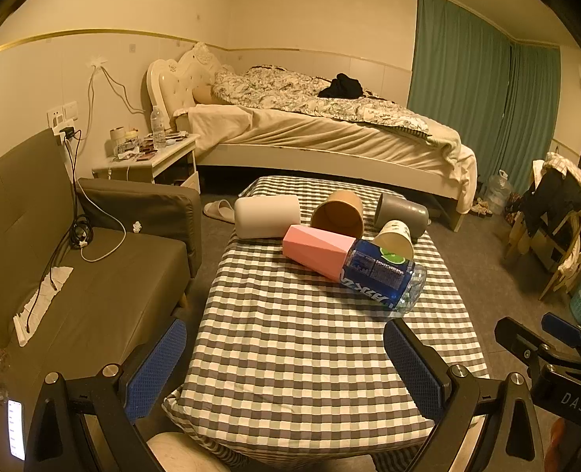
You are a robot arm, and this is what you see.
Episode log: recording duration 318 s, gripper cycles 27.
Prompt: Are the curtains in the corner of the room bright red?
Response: No, the curtains are green.

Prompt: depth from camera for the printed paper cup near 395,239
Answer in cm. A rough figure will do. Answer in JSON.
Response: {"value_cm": 33}

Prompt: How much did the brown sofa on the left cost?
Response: I can't tell the sofa's price from the photo.

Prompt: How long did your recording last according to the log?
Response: The recording lasted 318 s.

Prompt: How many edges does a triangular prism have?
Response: A triangular prism has nine edges.

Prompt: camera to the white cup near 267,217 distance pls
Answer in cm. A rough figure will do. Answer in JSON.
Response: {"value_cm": 37}

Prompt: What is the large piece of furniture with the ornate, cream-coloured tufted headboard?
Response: A bed.

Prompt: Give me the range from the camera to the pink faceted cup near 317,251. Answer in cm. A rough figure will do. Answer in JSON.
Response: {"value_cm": 32}

